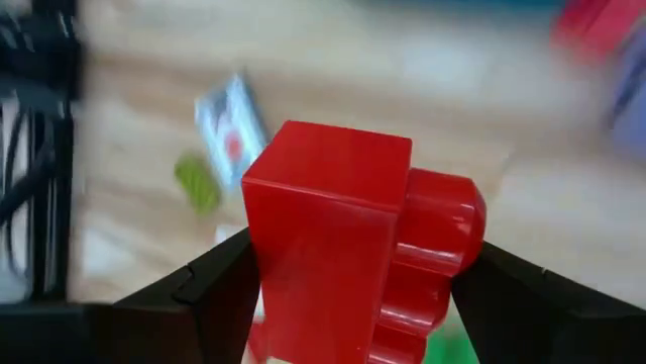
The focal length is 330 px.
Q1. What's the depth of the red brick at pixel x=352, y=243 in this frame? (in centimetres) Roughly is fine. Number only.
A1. 8

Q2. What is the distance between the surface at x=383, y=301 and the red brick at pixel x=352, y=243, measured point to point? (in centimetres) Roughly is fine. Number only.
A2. 3

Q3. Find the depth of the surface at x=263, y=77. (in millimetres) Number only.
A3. 339

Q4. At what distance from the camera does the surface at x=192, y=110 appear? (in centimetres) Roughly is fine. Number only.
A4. 38

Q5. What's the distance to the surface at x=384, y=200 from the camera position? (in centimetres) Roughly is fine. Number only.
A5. 8

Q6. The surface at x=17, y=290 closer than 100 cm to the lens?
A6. Yep.

